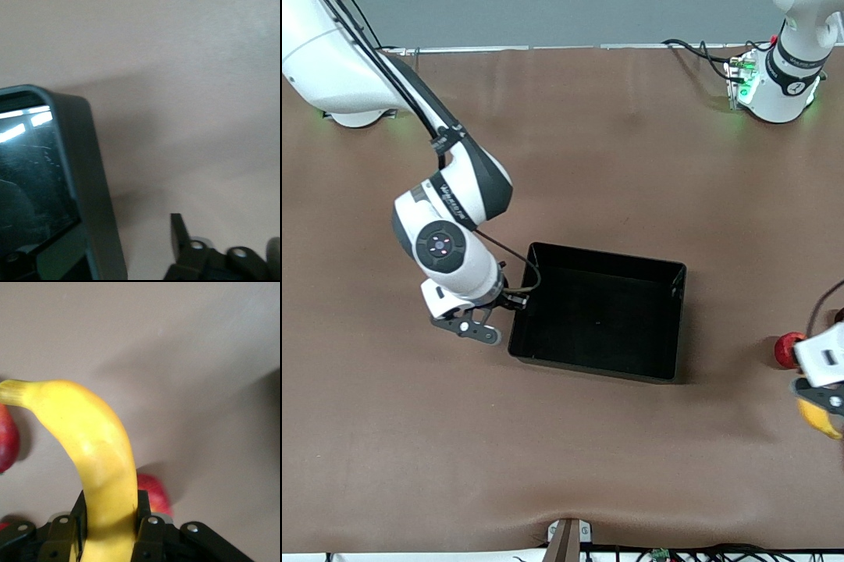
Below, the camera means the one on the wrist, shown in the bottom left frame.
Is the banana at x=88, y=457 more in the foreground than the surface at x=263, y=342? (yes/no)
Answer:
Yes
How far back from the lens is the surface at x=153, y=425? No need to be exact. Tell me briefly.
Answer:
The camera depth at the surface at x=153, y=425 is 12 inches.
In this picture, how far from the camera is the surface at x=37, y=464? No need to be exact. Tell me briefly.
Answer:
The depth of the surface at x=37, y=464 is 13 inches.
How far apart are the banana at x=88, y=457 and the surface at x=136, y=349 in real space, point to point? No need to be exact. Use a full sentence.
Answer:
The distance from the banana at x=88, y=457 to the surface at x=136, y=349 is 8 inches.
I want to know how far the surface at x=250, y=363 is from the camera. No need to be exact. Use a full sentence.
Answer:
Relative to the camera, the surface at x=250, y=363 sits at a depth of 11 inches.
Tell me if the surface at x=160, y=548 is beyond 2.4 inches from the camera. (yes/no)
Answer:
Yes
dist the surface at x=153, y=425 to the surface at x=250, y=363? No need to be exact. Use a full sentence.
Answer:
The segment joining the surface at x=153, y=425 and the surface at x=250, y=363 has a length of 6 inches.
